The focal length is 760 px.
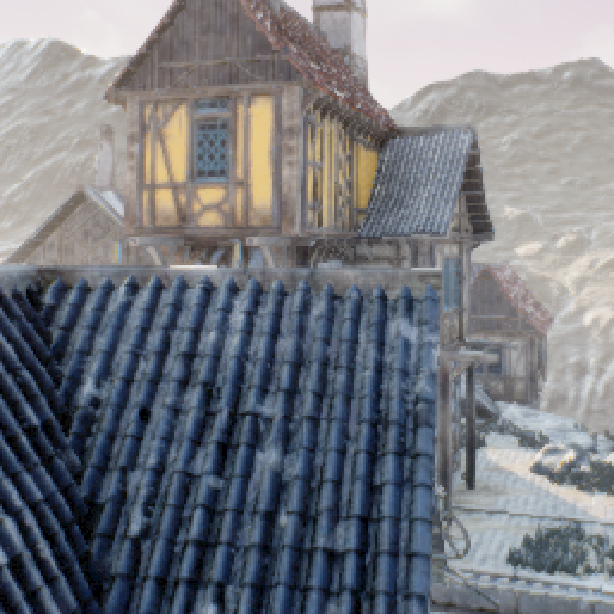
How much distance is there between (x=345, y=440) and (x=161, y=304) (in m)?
1.77

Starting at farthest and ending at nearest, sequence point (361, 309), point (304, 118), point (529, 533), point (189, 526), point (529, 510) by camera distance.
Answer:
1. point (529, 510)
2. point (529, 533)
3. point (304, 118)
4. point (361, 309)
5. point (189, 526)

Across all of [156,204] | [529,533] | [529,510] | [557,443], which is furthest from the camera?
[557,443]

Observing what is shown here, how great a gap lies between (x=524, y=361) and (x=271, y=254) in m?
20.7

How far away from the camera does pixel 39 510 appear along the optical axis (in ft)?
14.9

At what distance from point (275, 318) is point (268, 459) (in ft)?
3.42

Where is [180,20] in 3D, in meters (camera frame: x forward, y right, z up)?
(16.19, -2.71, 6.27)

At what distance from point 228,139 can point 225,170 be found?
653mm

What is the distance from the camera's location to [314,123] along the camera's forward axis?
15.9 metres

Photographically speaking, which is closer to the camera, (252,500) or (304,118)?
(252,500)

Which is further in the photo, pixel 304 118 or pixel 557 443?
pixel 557 443

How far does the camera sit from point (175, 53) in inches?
641

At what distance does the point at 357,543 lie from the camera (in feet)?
14.8

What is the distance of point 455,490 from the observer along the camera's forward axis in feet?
71.5

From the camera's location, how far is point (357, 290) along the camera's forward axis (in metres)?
5.53

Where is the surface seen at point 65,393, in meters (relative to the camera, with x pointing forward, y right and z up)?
(5.39, -1.59, -0.54)

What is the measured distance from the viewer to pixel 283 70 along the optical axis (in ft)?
50.5

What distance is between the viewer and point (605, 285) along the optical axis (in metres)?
74.2

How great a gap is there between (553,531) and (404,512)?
1527cm

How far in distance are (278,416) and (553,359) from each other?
61.0m

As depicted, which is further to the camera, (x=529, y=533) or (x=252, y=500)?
(x=529, y=533)

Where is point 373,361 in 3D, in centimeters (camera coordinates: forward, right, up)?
(516, 47, -34)

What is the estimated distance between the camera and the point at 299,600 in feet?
14.6
